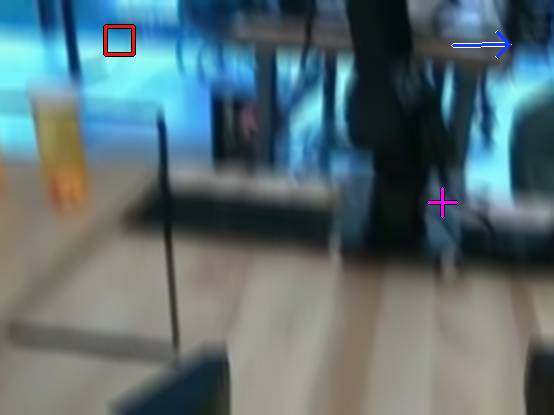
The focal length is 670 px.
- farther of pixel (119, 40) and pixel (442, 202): Pixel (119, 40).
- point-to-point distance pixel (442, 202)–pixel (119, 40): 4084 mm.
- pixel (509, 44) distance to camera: 1812 mm.
